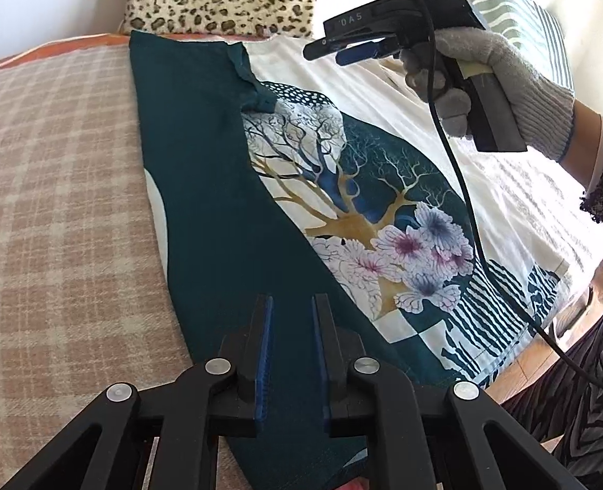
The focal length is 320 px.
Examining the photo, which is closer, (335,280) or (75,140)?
(335,280)

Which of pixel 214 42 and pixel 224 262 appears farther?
pixel 214 42

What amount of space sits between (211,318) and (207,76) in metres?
0.308

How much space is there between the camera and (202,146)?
10.22 inches

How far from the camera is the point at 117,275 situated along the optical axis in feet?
0.566

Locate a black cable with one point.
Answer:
(466,196)

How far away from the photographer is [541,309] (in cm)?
24.3

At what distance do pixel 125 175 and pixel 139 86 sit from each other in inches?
6.09

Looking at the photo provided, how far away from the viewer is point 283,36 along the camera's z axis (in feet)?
1.624

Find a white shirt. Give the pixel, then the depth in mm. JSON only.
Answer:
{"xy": [497, 165], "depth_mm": 407}

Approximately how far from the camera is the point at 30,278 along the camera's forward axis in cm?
15.1

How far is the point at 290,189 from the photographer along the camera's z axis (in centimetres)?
25.4

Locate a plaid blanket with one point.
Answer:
[9, 213]

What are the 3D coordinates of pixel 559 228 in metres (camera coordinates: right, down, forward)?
(0.375, -0.015, 0.359)

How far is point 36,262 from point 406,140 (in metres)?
0.382

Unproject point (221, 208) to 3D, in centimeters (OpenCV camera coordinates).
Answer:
(-5.6, -2.5, 22.2)

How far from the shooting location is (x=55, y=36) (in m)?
0.407

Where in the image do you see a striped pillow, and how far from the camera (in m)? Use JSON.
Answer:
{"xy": [518, 17], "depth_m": 0.620}

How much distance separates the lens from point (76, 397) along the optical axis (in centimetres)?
12.3

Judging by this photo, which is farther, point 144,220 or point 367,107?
point 367,107

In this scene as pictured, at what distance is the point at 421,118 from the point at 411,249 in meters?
0.257
